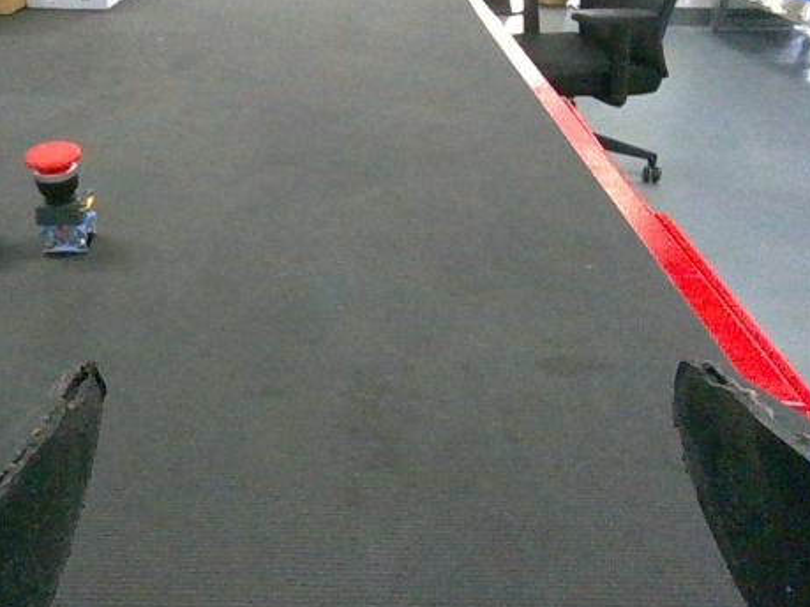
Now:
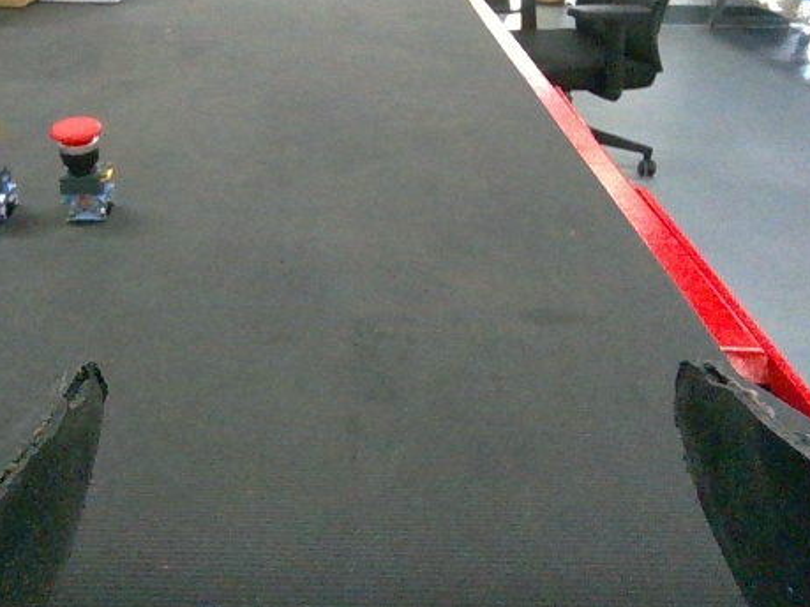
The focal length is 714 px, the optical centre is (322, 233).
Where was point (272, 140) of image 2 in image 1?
[267, 160]
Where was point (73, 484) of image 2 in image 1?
on the gripper
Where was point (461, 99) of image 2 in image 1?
[466, 114]
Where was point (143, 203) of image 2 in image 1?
[128, 232]
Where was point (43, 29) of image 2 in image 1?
[30, 37]
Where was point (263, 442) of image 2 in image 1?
[252, 518]
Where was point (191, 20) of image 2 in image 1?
[184, 28]
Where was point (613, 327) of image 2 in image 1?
[638, 377]
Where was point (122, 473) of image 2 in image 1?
[93, 558]
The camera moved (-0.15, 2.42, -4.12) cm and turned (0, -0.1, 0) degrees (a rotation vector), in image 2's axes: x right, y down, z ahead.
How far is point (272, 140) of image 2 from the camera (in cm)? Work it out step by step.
Match in image 1: (267, 160)
Lens distortion: small
Without the rotation = (267, 160) rotated by (0, 0.1, 0) degrees = (268, 160)
Shift in y = 160 - 140 = 20 px
Pixels from centre = 160 - 233 = -73 px
Depth = (focal length * move down - pixels from centre * move ahead) / shift = (714 * 2.42 - (-73) * (-4.12)) / 20 = (1727.88 - 300.76) / 20 = 1427.12 / 20 = 71.4 cm
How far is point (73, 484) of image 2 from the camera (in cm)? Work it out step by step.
Match in image 1: it moves with the camera, so can't triangulate
Depth ≈ 9.2 cm
